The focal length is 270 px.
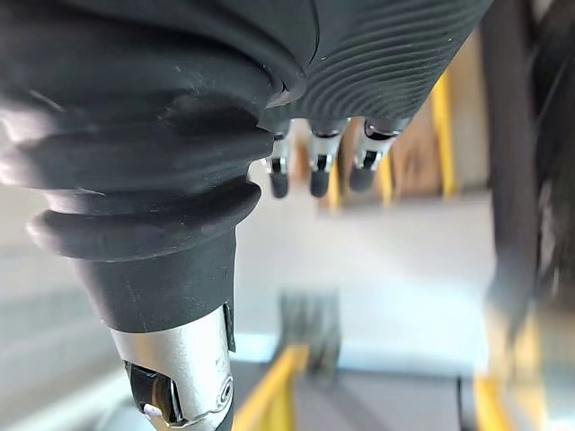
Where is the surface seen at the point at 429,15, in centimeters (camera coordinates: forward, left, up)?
(6.1, -3.4, 4.8)

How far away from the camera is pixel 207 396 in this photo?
0.09 meters

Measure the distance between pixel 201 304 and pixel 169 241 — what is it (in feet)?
0.09

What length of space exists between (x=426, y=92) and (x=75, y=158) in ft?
0.33

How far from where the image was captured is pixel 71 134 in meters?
0.05

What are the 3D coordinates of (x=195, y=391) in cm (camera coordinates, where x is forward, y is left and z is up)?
(8.6, 2.7, -5.3)

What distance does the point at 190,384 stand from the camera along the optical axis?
0.09m

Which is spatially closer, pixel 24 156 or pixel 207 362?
pixel 24 156

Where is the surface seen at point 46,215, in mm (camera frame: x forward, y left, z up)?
(60, 52, 2)

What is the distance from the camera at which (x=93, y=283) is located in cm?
6.9

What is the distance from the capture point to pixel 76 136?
49 mm

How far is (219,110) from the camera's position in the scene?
56mm

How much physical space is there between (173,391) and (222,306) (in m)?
0.03

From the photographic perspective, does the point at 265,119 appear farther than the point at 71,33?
Yes

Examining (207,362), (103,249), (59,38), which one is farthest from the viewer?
(207,362)

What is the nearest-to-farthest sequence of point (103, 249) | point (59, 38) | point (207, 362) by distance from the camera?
point (59, 38) < point (103, 249) < point (207, 362)

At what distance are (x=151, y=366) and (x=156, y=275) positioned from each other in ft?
0.10

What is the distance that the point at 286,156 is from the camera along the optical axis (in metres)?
0.17

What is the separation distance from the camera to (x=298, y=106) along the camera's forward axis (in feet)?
0.31

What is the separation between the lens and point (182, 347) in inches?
3.19

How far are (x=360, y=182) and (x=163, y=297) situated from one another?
0.476 ft

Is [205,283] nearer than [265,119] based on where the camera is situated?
Yes

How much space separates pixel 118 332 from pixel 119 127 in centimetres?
5.8
